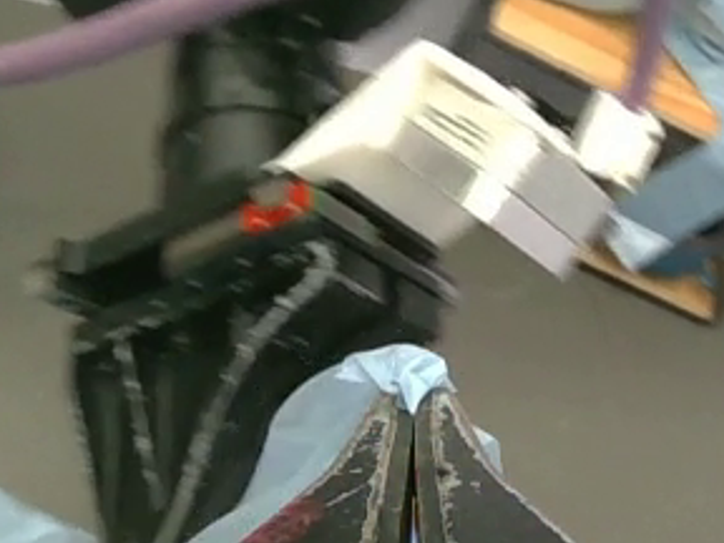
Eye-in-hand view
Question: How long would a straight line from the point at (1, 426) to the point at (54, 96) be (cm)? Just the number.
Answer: 27.2

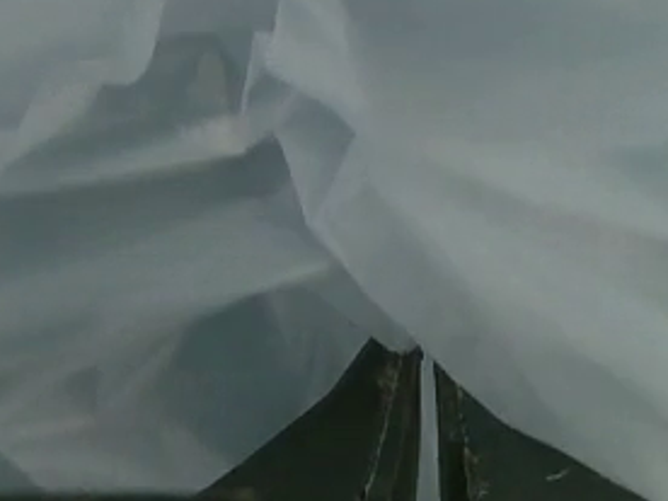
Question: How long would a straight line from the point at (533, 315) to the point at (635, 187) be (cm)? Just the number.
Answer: 2.5

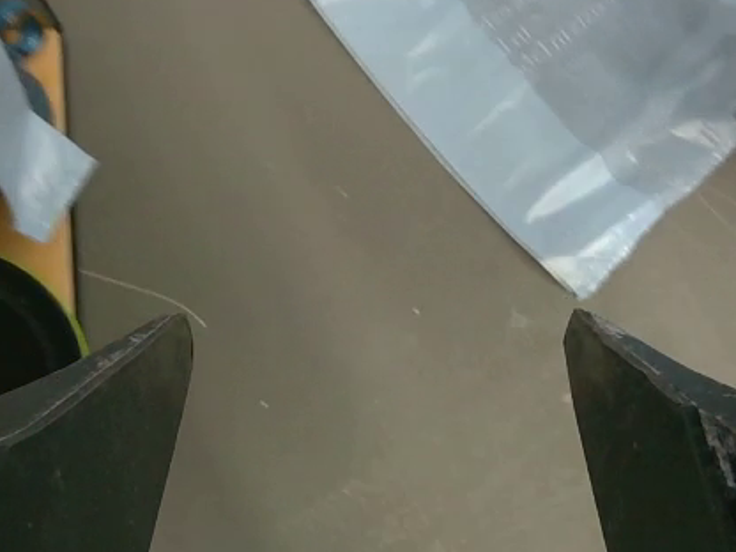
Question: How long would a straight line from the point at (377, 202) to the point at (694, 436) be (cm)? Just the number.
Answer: 34.8

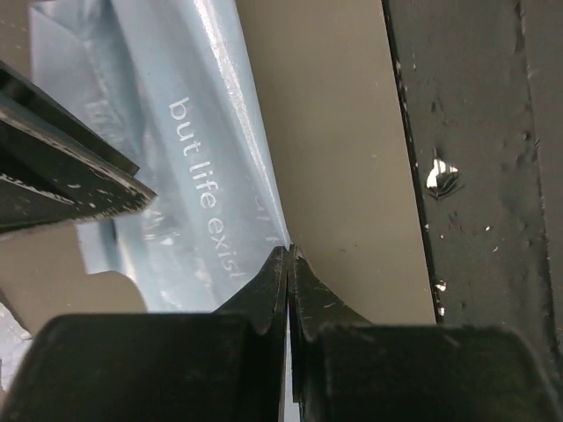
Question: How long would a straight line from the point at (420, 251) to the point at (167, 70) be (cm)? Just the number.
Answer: 19.2

